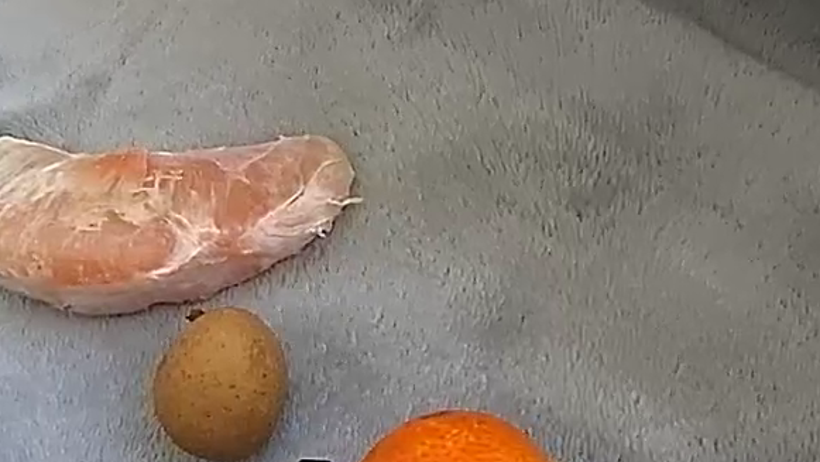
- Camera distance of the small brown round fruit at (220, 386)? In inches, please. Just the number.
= 6.2
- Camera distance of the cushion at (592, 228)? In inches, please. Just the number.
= 6.9
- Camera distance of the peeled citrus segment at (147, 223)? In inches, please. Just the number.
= 6.7
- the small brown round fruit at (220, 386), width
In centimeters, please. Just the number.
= 2.6
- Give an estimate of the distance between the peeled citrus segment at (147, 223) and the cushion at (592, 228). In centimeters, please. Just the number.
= 9.1
